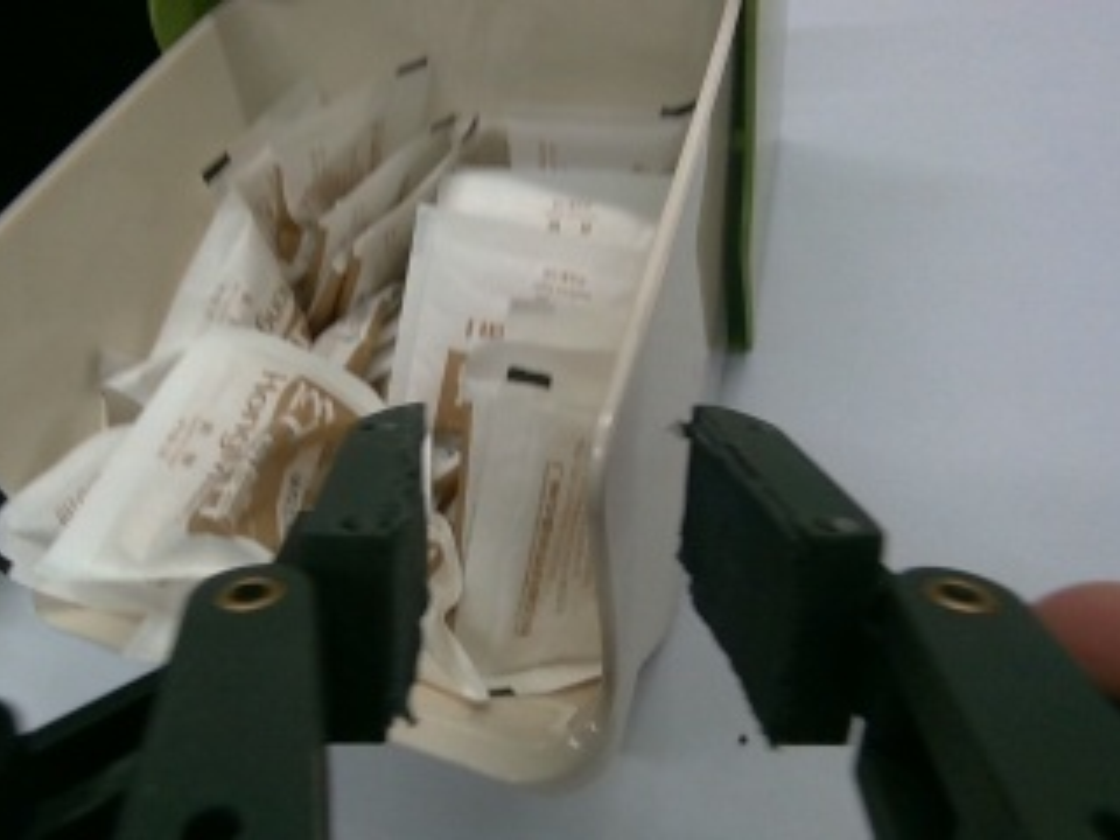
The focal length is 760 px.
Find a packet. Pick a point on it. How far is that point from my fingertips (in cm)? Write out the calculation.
Where the fingertips would meet: at (555, 463), depth: about 11.2 cm
Packet: at (211, 477), depth: about 14.5 cm
Forward = object depth - fingertip depth = 14.5 - 11.2 = 3.3 cm
Right of the fingertips: about -6.3 cm
Down from the fingertips: about 0.5 cm
Straight-line distance = sqrt(forward^2 + right^2 + down^2) = sqrt(3.3^2 + (-6.3)^2 + 0.5^2) = 7.1 cm
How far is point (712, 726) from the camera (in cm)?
16.9
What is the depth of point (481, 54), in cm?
18.6
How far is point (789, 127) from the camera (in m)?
0.298
